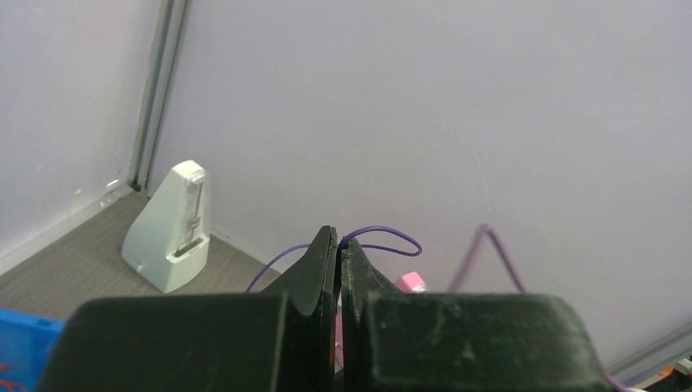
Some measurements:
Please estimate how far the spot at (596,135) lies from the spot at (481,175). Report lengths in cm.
approximately 16.5 cm

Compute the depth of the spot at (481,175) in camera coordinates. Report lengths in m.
approximately 0.568 m

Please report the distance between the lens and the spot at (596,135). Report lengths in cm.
approximately 50.6 cm

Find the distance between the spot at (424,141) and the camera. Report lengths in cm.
approximately 56.1 cm

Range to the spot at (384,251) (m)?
approximately 0.673 m

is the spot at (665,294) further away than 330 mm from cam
yep

